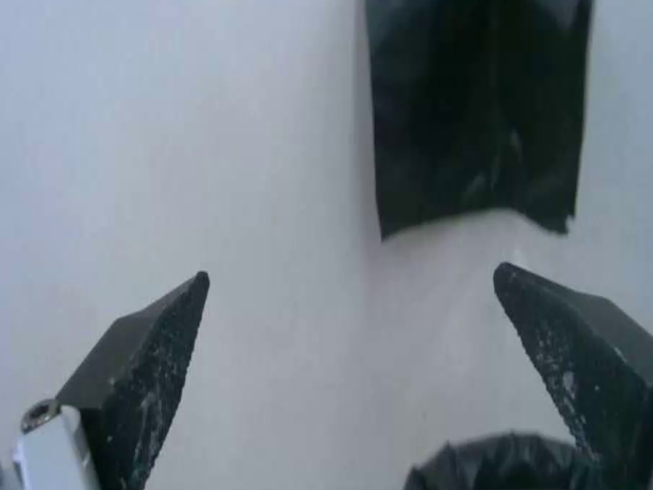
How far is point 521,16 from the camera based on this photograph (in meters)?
0.400

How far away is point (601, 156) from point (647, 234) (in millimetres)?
124

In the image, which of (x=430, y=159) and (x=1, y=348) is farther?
(x=1, y=348)

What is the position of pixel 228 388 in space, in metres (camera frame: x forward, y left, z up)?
(0.557, 0.156, -0.170)

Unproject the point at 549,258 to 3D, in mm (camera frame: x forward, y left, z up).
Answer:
(525, -330, -14)

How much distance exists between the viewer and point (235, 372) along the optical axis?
0.551 metres

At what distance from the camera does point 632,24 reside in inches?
18.01

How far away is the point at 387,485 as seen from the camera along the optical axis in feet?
1.975

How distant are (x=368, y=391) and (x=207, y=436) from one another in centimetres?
26.9

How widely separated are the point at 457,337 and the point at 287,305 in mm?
262

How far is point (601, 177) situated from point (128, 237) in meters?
0.676

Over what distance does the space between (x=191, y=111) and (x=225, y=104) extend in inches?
1.78

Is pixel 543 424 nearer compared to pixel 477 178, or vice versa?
pixel 477 178

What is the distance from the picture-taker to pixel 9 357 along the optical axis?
0.539 m

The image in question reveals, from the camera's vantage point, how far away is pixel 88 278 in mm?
514

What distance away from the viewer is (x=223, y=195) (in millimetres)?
491

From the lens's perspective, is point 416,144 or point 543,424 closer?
point 416,144

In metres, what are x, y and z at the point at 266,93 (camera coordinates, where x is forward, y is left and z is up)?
(0.463, 0.079, 0.149)

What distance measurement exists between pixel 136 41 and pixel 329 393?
1.506 feet

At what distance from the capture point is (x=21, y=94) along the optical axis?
0.457 m

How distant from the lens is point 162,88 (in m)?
0.459
